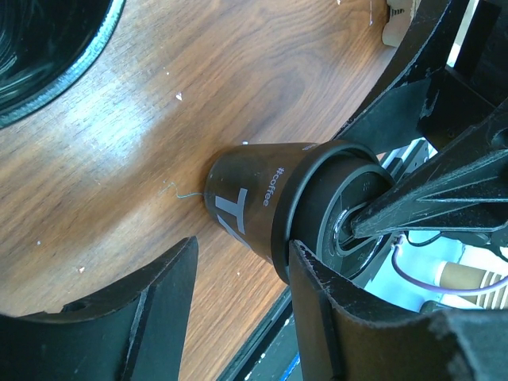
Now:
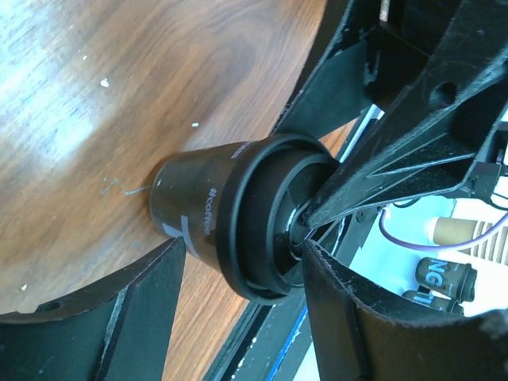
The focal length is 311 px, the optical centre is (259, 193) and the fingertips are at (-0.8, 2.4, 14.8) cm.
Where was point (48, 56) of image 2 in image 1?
[140, 69]
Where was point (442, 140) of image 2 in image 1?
[492, 181]
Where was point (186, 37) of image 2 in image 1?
[250, 65]
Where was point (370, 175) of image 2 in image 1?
[420, 199]
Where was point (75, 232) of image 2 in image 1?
[131, 226]
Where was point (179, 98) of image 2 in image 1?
[236, 118]
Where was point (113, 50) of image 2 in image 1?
[191, 70]
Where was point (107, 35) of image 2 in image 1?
[188, 56]
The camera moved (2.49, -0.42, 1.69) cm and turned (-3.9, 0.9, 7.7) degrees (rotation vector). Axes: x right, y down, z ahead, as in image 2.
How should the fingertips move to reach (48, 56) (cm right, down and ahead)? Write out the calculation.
Match in image 1: (140, 69)
Lens distortion: small
Without the rotation = (140, 69) rotated by (3.9, -0.9, -7.7) degrees = (113, 61)
Shift in x = 113 − 48 = 65 px
Pixels from centre = 113 − 259 = -146 px
Depth = (focal length × move right − pixels from centre × move ahead) / shift = (311 × 2.49 − (-146) × 1.69) / 65 = (774.39 − (-246.74)) / 65 = 1021.13 / 65 = 15.7 cm
Right of the camera ≈ -10.8 cm
Down from the camera ≈ -7.0 cm
Offset = (right, down, depth) − fingertips = (-10.8, -7.0, 15.7) − (-0.8, 2.4, 14.8) = (-10.0, -9.4, 0.9) cm
Between the fingers? no
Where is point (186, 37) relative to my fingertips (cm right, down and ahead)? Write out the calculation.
Match in image 1: (250, 65)
Lens distortion: small
Without the rotation = (250, 65) rotated by (3.9, -0.9, -7.7) degrees = (226, 42)
Shift in x = 226 − 186 = 40 px
Pixels from centre = 226 − 259 = -33 px
Depth = (focal length × move right − pixels from centre × move ahead) / shift = (311 × 2.49 − (-33) × 1.69) / 40 = (774.39 − (-55.77)) / 40 = 830.16 / 40 = 20.8 cm
Right of the camera = (x − centre x) × depth / focal length = (186 − 259) × 20.8 / 311 = -4.9 cm
Down from the camera = (y − centre y) × depth / focal length = (37 − 193) × 20.8 / 311 = -10.4 cm
Offset = (right, down, depth) − fingertips = (-4.9, -10.4, 20.8) − (-0.8, 2.4, 14.8) = (-4.1, -12.8, 6.0) cm
Between the fingers? no
